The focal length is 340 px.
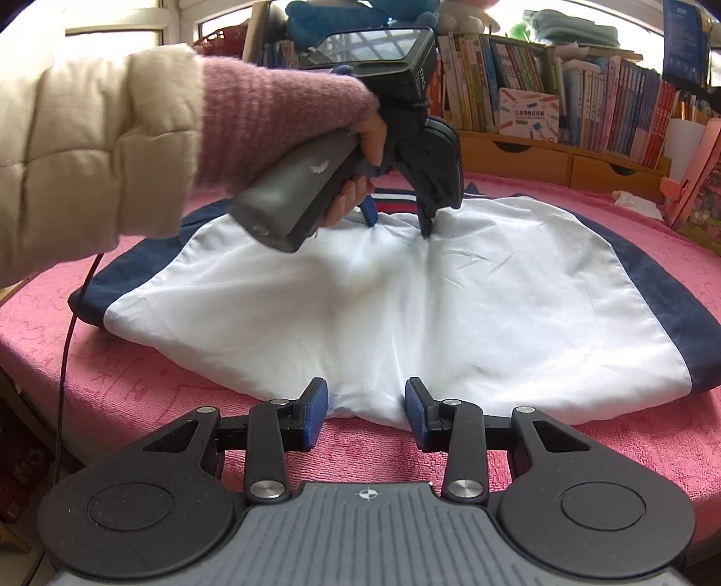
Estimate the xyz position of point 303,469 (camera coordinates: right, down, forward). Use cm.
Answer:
(-2.9, 7.1, 13.7)

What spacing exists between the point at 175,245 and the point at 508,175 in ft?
1.822

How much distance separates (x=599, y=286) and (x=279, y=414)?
22.7 cm

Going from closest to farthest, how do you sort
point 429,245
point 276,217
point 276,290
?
point 276,217 → point 276,290 → point 429,245

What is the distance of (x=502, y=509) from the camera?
0.160ft

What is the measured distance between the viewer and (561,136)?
50.9 centimetres

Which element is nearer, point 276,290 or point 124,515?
point 124,515

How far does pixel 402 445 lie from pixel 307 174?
13.0 cm

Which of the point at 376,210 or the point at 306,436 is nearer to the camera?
the point at 306,436

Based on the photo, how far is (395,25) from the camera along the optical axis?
473 millimetres

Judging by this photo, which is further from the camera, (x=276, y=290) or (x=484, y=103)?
(x=484, y=103)

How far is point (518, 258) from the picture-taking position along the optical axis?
0.226 meters

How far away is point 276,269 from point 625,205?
57.8cm

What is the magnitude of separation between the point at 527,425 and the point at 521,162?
1.970 feet

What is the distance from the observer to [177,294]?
0.202m

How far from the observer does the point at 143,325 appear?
17.8 cm

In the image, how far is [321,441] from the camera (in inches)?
5.86

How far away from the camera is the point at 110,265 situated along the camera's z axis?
217 mm

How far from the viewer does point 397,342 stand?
7.26 inches

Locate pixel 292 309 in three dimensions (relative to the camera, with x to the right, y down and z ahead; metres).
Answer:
(-0.046, 0.000, 0.200)

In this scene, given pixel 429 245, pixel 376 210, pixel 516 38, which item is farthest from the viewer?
pixel 516 38

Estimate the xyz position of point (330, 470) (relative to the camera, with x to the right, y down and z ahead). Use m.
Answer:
(-0.017, 0.071, 0.136)

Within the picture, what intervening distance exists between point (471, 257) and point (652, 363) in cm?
14.2
